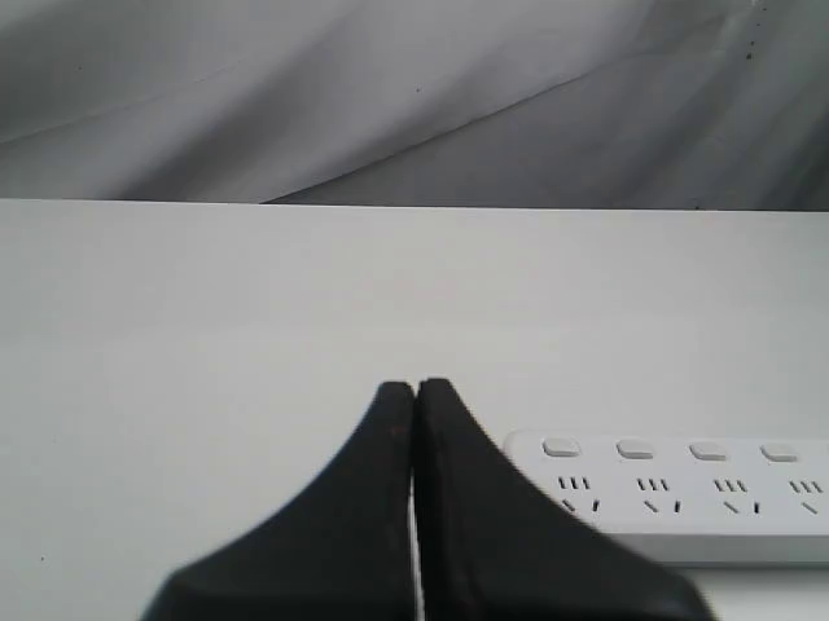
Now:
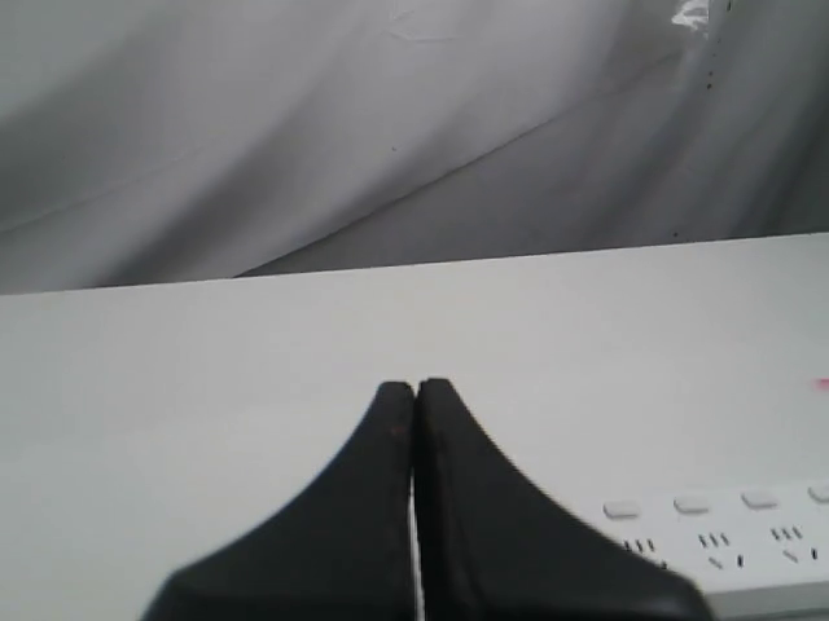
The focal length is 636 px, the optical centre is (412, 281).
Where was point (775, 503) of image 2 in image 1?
[795, 458]
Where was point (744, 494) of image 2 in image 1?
[763, 447]
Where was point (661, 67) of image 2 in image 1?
[703, 29]
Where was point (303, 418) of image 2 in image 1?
[310, 340]
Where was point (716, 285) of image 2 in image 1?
[742, 252]
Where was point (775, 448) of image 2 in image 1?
[793, 409]
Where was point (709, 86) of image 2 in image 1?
[750, 54]
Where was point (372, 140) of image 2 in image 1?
[398, 78]
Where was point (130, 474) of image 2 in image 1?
[129, 376]
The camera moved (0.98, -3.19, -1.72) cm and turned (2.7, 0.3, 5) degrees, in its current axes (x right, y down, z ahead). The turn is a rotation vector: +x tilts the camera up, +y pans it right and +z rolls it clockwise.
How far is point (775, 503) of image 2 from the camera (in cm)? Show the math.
Match in image 1: (795, 458)
Lens distortion: small
Corrected for the turn = (795, 458) rotated by (-2.7, -0.3, -5) degrees = (811, 456)
Shift in y = 456 - 503 = -47 px
Pixels from centre = 456 - 281 = 175 px
Depth = (focal length * move down - pixels from centre * move ahead) / shift = (636 * (-3.19) - 175 * (-1.72)) / (-47) = (-2028.84 - (-301)) / (-47) = -1727.84 / (-47) = 36.8 cm
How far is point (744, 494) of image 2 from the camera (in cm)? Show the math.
Match in image 1: (763, 447)
Lens distortion: small
Corrected for the turn = (763, 447) rotated by (-2.7, -0.3, -5) degrees = (778, 447)
Shift in y = 447 - 494 = -47 px
Pixels from centre = 447 - 281 = 166 px
Depth = (focal length * move down - pixels from centre * move ahead) / shift = (636 * (-3.19) - 166 * (-1.72)) / (-47) = (-2028.84 - (-285.52)) / (-47) = -1743.32 / (-47) = 37.1 cm
